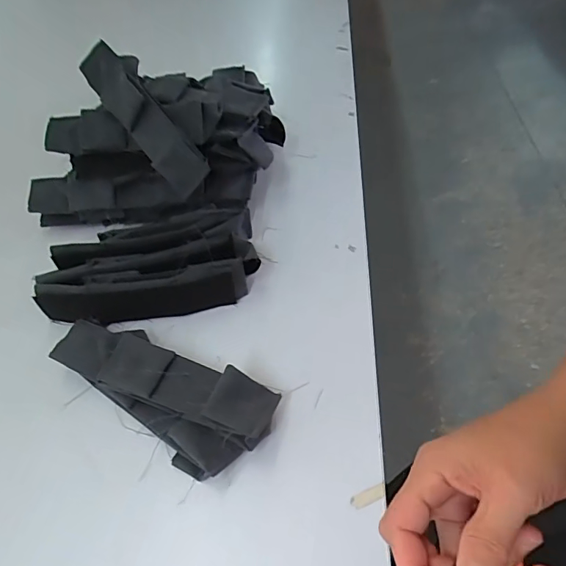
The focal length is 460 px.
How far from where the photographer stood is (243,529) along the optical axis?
325 millimetres

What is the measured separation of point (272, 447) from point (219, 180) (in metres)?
0.299

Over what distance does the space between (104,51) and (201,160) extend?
0.182m

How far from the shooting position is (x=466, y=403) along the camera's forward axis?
1.202 metres

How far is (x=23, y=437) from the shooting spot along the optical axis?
1.253 ft

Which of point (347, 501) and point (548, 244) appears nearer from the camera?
point (347, 501)

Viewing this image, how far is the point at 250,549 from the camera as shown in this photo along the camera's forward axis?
31.8cm

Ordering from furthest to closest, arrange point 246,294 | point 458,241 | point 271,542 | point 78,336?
point 458,241 > point 246,294 > point 78,336 > point 271,542

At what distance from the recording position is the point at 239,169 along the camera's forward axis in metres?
0.524

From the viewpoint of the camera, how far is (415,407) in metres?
1.206

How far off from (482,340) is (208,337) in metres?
1.082

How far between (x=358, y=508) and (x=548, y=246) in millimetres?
1450

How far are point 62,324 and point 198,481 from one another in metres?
0.222

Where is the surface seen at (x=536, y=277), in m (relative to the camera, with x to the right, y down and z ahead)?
(0.771, -0.015, 1.419)

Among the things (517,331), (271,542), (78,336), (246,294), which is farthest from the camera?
(517,331)

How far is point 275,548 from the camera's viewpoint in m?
0.318

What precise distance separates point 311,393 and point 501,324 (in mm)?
1112

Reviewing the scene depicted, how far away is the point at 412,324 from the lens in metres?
1.381

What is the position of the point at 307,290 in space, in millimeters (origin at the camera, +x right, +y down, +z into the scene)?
(24, 8, 470)

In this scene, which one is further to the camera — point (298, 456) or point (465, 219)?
point (465, 219)

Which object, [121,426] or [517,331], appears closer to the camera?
[121,426]

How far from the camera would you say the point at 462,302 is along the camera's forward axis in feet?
4.512

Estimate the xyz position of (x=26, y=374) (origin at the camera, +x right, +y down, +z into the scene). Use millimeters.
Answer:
(-234, 83, 419)
